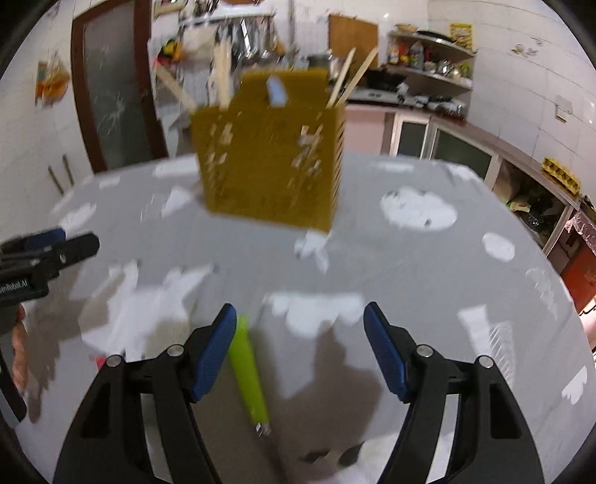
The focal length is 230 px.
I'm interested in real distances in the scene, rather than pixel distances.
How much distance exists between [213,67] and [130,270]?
145.9 centimetres

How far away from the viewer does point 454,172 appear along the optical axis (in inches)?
14.24

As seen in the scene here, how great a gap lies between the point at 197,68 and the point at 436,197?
152.4 cm

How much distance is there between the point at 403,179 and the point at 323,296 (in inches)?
10.16

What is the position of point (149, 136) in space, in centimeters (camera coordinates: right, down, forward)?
(-102.0, -73.5, 119.4)

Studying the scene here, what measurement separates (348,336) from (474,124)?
204.5cm

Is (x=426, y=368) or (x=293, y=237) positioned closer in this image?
(x=426, y=368)

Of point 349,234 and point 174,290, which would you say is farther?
point 349,234

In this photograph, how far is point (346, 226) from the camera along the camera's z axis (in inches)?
9.56

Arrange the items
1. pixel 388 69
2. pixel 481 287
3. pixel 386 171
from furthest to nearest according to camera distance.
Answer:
1. pixel 388 69
2. pixel 386 171
3. pixel 481 287

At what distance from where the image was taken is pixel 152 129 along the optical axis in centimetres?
117.0

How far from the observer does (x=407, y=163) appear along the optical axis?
0.380 m

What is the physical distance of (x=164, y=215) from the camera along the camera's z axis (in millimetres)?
269

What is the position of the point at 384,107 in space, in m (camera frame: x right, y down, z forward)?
(0.477, -0.762, 1.047)

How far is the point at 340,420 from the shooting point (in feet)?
0.353

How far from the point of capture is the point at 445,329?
147mm

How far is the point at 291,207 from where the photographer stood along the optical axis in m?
0.231
